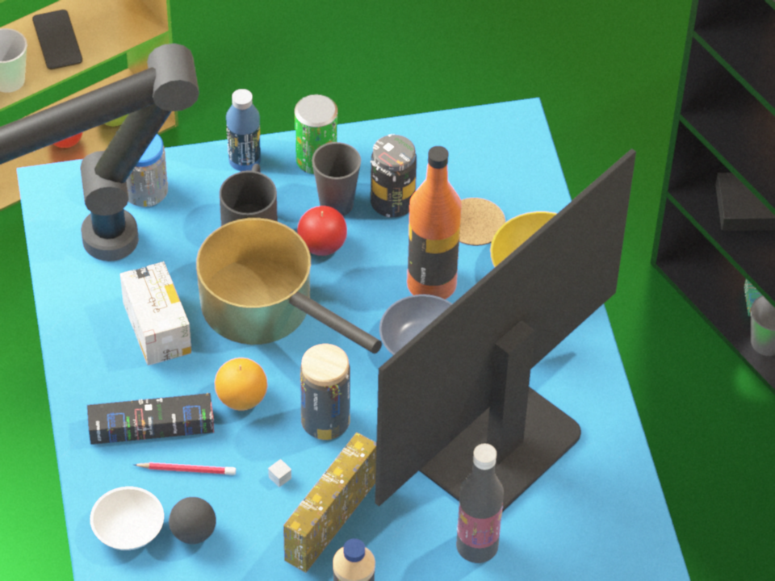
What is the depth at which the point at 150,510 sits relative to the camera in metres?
3.588

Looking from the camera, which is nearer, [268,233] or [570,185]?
[268,233]

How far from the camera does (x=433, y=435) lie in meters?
3.466

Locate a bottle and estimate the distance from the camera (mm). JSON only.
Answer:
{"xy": [353, 562], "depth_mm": 3432}

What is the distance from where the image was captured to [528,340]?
11.364ft

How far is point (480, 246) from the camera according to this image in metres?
3.909

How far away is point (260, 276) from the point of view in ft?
12.665

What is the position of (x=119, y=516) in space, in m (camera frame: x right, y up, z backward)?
(-0.381, -0.321, -3.590)

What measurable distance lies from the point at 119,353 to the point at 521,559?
2.249 feet

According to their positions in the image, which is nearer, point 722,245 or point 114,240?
point 114,240

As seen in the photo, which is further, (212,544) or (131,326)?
(131,326)

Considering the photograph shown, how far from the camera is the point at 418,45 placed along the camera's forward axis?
5.269 meters

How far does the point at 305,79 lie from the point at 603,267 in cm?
172.1

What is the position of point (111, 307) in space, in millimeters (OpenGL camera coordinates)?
(-416, -26, -3823)

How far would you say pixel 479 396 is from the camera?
3517 millimetres

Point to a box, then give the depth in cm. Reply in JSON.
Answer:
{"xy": [156, 313], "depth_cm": 372.6}

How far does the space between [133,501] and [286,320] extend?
14.62 inches

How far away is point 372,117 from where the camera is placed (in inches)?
202.52

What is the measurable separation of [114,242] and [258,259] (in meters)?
0.222
